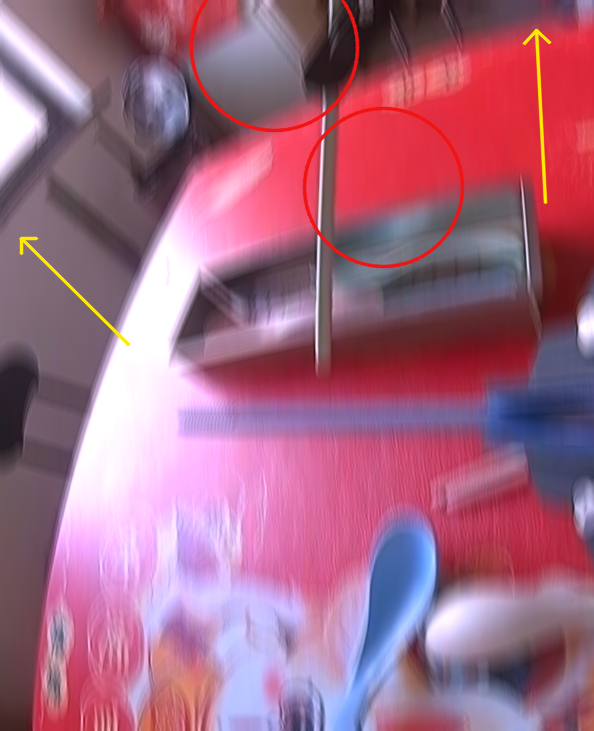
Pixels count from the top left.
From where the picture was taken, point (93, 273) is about 1391 mm away.
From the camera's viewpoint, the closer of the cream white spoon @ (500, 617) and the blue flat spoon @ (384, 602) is the cream white spoon.
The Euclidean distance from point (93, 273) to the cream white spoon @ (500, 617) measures 1477 mm.
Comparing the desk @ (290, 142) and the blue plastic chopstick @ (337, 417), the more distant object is the desk.
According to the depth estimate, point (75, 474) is 465 mm from the camera.
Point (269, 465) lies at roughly 309 mm from the camera.
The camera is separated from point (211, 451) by 350 mm.
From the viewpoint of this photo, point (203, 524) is 317 mm away.
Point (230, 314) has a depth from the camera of 430 mm.
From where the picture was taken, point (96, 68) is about 1491 mm away.
